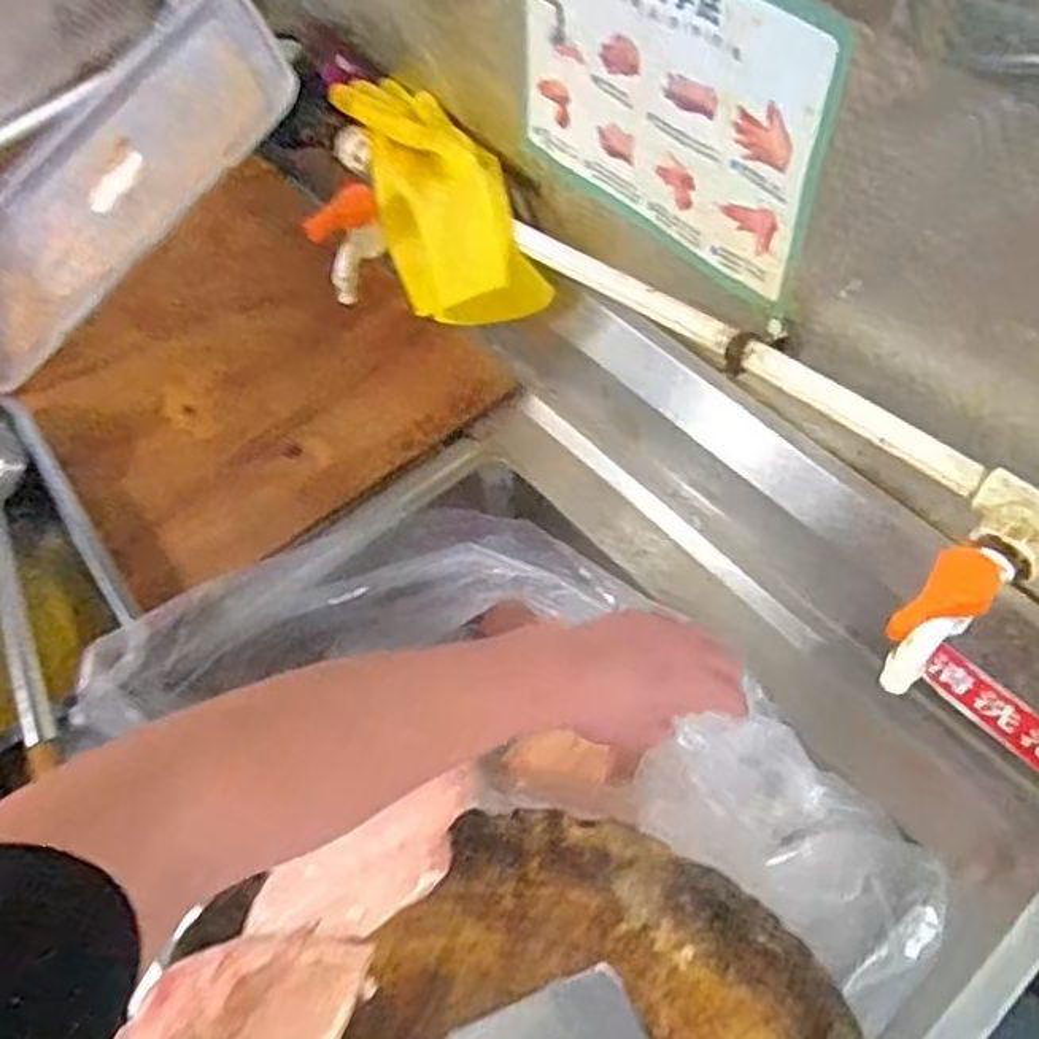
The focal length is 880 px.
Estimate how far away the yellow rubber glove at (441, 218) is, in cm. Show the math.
Endpoints: (382, 79), (491, 325)
True span: about 23.6 cm
Span in the image = sqrt((491 - 382)^2 + (325 - 79)^2) = 269 px
Distance = focal length * true span / span in the image = 880 * 23.6 / 269 = 77.2 cm
